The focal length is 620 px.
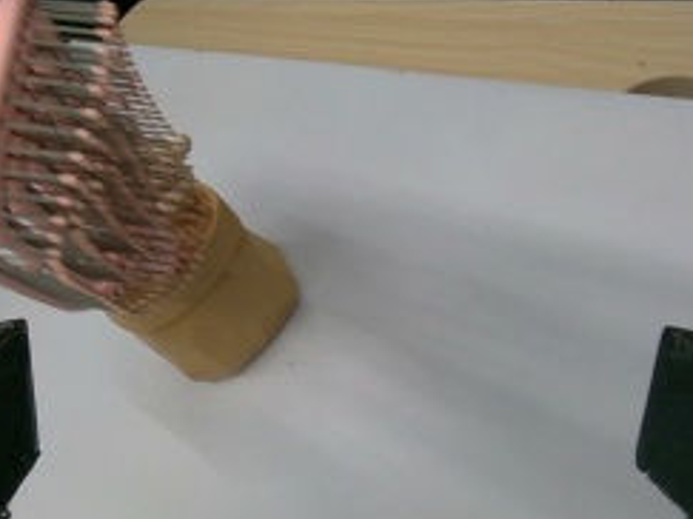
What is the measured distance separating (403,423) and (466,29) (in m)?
0.28

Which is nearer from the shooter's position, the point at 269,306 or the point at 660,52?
the point at 269,306

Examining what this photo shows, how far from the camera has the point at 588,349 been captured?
25.8cm

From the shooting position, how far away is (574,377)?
254mm

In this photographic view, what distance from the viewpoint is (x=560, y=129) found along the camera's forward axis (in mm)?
327

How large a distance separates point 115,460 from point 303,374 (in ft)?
0.36

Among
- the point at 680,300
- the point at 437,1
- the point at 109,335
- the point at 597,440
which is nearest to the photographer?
the point at 597,440

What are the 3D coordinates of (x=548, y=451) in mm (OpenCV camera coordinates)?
(76, 73, 240)

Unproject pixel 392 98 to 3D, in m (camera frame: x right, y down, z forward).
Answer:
(0.026, -0.096, 0.384)

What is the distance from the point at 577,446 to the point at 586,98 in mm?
181

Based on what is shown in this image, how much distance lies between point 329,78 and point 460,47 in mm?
87

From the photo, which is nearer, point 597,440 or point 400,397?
point 597,440

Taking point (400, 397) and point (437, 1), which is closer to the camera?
point (400, 397)

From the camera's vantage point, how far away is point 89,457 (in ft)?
1.02

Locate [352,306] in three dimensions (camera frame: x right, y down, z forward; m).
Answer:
(0.002, 0.024, 0.310)

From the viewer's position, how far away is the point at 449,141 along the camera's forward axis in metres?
0.35

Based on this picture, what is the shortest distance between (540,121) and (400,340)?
13.8 centimetres

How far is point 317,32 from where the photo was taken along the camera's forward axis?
19.43 inches

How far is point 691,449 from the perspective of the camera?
83 mm

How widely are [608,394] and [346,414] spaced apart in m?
0.11

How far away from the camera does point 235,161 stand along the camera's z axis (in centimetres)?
40.5

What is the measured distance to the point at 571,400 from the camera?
249mm

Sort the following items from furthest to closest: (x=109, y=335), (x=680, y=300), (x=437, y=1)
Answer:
1. (x=437, y=1)
2. (x=109, y=335)
3. (x=680, y=300)
